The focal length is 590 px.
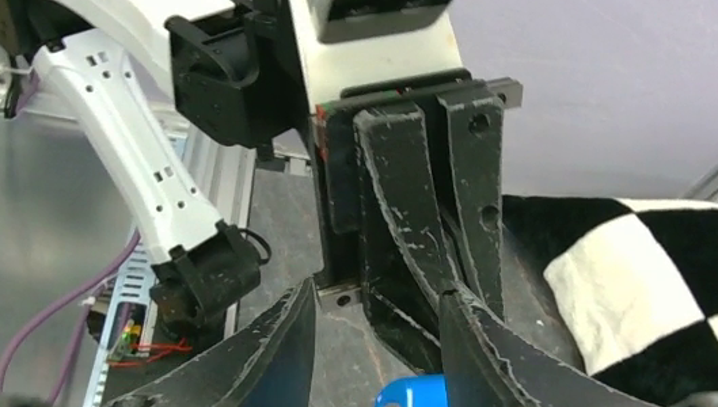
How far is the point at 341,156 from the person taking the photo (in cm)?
20.1

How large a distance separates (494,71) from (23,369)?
62.6 centimetres

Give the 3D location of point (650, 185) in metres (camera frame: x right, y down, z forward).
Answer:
(0.477, -0.030, 0.938)

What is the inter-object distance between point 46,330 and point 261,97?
414 mm

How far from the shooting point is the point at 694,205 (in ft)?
2.35

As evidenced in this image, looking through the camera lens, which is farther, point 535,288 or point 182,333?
point 535,288

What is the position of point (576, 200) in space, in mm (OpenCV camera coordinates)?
(279, -4, 740)

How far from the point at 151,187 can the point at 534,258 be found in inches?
20.97

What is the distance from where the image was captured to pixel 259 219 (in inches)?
28.82

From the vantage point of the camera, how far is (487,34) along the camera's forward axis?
720 mm

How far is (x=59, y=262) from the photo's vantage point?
2.047 ft

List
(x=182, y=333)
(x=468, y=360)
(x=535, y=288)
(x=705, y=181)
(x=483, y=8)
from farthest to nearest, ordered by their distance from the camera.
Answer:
(x=705, y=181)
(x=535, y=288)
(x=483, y=8)
(x=182, y=333)
(x=468, y=360)

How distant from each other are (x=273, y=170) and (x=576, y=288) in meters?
0.41

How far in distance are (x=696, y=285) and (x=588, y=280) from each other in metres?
0.12

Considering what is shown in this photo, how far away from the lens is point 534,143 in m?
0.87

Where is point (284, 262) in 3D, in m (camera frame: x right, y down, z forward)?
(-0.088, 0.071, 0.701)

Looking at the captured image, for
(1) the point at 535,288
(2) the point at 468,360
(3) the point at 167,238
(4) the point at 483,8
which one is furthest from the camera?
(1) the point at 535,288

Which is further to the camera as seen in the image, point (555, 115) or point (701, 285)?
point (555, 115)

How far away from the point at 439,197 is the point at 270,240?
0.53 metres

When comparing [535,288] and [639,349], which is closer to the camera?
[639,349]

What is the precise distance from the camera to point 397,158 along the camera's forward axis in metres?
0.19

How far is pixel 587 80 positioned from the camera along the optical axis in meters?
0.77

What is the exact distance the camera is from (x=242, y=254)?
1.736 feet
